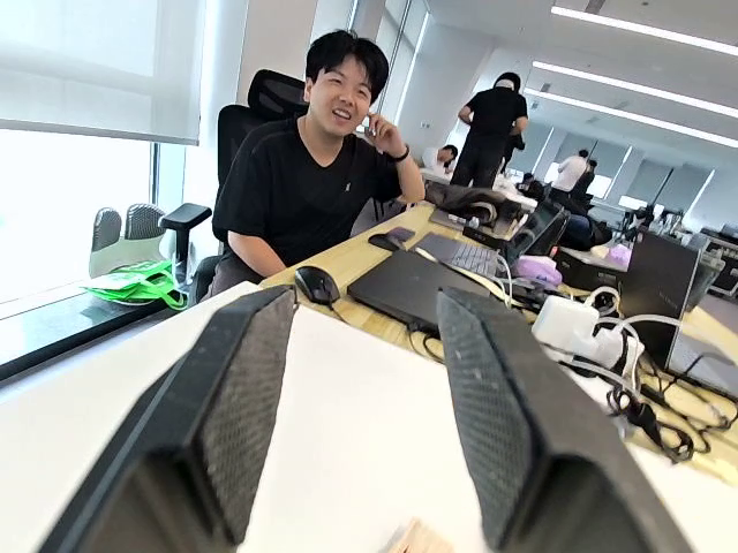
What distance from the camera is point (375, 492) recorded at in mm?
291

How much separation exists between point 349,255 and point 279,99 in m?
0.743

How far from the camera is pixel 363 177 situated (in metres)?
1.068

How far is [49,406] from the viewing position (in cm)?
28.2

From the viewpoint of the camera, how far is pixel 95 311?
1384mm

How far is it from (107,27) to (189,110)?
14.72 inches

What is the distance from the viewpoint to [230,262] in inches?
40.35

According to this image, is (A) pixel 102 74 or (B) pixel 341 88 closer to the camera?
(B) pixel 341 88

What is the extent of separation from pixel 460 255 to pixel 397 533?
2.910ft

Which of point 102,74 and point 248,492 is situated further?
point 102,74

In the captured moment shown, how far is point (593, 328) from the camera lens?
0.554m

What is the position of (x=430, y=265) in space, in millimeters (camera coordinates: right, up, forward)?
(156, 50, 848)

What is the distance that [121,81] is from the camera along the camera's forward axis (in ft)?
3.899

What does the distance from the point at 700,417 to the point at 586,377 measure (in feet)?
0.738

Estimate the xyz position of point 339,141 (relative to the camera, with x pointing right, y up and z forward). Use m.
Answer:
(-0.074, 0.400, 0.966)

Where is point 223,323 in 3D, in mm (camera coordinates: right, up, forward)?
(-29, -7, 70)

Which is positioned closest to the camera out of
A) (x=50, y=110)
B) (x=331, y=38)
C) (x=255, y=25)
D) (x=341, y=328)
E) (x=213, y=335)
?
(x=213, y=335)

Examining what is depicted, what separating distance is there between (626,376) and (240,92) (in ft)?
4.757

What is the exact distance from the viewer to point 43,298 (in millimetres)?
1332

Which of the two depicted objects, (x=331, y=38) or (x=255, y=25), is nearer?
(x=331, y=38)

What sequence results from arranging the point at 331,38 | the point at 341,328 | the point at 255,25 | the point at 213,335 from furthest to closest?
the point at 255,25, the point at 331,38, the point at 341,328, the point at 213,335

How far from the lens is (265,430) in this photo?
0.077 meters

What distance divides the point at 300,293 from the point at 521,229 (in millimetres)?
811
